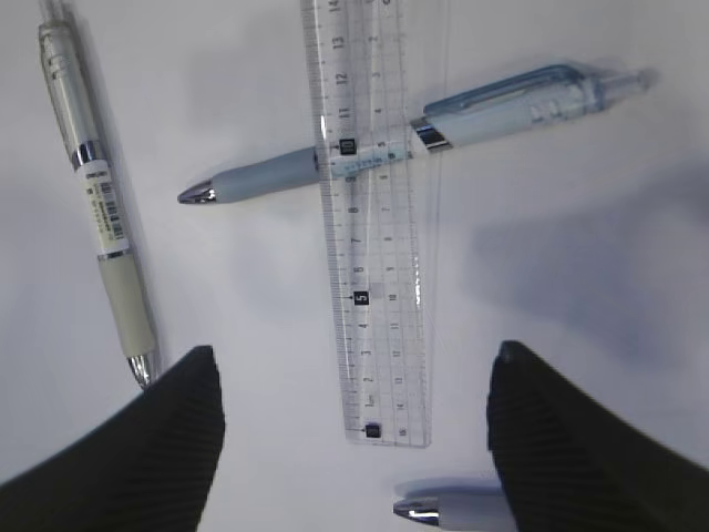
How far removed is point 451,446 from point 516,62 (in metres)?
0.127

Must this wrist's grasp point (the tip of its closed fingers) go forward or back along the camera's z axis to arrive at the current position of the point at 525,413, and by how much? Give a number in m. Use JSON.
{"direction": "back", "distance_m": 0.023}

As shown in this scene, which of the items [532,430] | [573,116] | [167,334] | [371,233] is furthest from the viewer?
[167,334]

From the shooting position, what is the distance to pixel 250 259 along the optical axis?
0.643 ft

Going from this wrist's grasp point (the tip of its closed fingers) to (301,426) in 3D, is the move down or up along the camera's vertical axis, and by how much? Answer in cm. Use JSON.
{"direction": "down", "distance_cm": 4.2}

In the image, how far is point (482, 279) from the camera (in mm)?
175

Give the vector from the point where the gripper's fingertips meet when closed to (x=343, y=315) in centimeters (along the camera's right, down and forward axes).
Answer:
(-0.3, -0.1, 6.7)

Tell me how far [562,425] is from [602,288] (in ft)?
0.306

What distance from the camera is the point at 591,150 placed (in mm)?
160

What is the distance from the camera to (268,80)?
183mm

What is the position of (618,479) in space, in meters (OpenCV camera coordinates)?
(0.033, 0.030, 0.069)

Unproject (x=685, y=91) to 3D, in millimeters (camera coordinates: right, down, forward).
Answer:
(91, -42, 151)

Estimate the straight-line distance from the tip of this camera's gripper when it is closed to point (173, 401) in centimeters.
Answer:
4.1

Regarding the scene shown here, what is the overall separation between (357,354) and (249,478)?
0.232ft

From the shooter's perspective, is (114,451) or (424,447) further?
(424,447)

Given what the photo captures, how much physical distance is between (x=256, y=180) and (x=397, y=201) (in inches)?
1.89

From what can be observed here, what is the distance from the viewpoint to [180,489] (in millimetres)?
95

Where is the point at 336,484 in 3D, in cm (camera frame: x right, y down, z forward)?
(-0.8, 8.9, 20.2)

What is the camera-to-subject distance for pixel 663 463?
7.3 centimetres

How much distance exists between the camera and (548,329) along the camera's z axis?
17.2cm

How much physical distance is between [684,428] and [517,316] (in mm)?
59

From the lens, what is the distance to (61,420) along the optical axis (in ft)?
0.767

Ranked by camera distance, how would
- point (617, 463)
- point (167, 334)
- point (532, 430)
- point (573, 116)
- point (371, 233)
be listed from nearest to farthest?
point (617, 463)
point (532, 430)
point (573, 116)
point (371, 233)
point (167, 334)

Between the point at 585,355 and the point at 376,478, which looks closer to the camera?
the point at 585,355

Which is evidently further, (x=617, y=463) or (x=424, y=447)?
(x=424, y=447)

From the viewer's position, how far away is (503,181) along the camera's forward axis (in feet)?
0.552

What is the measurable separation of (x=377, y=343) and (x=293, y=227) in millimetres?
49
